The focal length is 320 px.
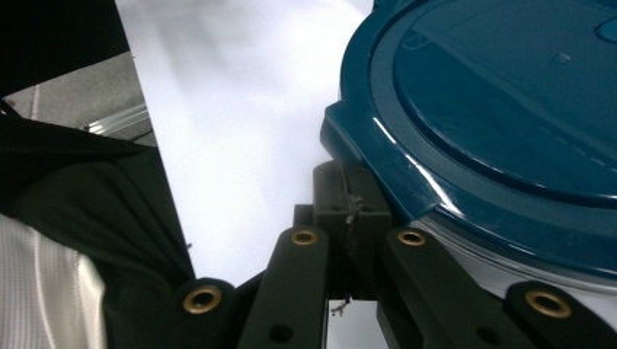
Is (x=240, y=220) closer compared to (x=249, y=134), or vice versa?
(x=240, y=220)

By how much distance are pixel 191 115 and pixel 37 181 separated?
14.5 centimetres

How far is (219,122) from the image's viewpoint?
0.695 feet

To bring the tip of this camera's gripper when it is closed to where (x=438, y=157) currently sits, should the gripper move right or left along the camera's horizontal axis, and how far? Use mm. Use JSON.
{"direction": "right", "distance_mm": 29}

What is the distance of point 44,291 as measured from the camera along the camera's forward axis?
0.191m

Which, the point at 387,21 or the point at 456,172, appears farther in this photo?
the point at 387,21

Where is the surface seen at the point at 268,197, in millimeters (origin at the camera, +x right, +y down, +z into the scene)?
(-22, 13, 174)

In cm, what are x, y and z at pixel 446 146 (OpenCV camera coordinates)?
(4.0, -0.8, 9.2)

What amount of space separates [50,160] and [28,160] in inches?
0.53

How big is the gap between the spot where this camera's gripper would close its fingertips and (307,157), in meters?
0.075

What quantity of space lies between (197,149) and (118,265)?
0.336 ft

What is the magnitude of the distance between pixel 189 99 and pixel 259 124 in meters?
0.064

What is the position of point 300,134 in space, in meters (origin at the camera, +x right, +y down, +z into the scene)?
(-0.005, -0.024, 0.196)

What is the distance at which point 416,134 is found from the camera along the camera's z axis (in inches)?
3.84

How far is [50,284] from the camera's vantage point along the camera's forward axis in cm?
19.6

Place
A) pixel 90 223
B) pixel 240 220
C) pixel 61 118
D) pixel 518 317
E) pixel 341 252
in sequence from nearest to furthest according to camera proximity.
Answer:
1. pixel 518 317
2. pixel 341 252
3. pixel 240 220
4. pixel 90 223
5. pixel 61 118

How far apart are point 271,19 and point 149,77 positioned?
114 millimetres

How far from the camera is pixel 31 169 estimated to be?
24.7cm

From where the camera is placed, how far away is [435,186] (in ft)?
0.287

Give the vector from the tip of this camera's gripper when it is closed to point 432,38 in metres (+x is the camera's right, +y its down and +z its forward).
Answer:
(0.040, -0.060, 0.011)

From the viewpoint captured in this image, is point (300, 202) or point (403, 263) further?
point (300, 202)

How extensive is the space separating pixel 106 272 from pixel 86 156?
118 millimetres

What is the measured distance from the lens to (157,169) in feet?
0.892

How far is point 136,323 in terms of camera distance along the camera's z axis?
0.194 meters

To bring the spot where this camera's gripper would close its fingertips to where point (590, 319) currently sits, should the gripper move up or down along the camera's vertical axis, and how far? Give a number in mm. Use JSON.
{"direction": "down", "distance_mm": 18}

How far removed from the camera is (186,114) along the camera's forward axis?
0.222 m

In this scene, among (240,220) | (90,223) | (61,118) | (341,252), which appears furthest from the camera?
(61,118)
